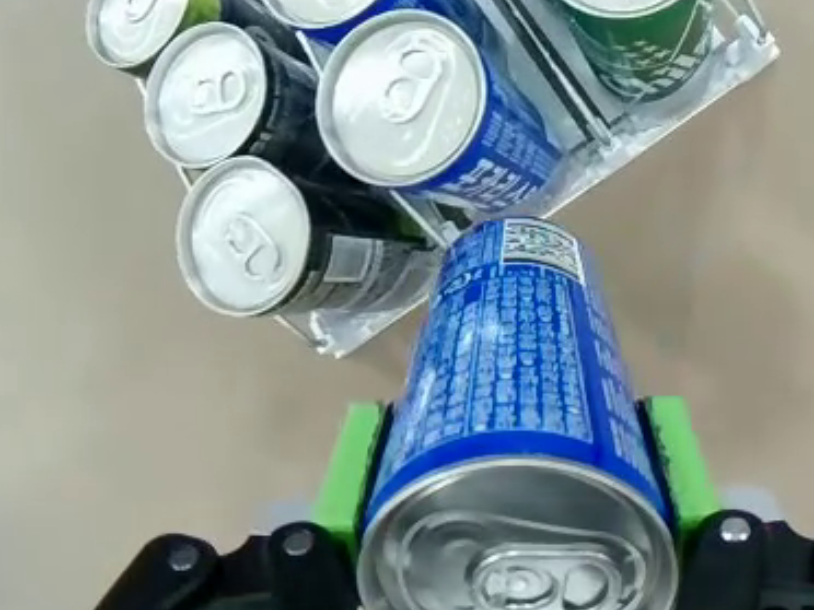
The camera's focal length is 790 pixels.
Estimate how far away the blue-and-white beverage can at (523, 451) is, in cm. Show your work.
Physical size ≈ 4.5 cm
Endpoints: (384, 451), (648, 451)
Size in pixels = 648 - 384 = 264 px
Depth = focal length * physical size / size in pixels = 790 * 4.5 / 264 = 13.5 cm
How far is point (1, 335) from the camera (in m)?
0.424
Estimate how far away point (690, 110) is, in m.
0.340
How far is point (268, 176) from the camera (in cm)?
24.9
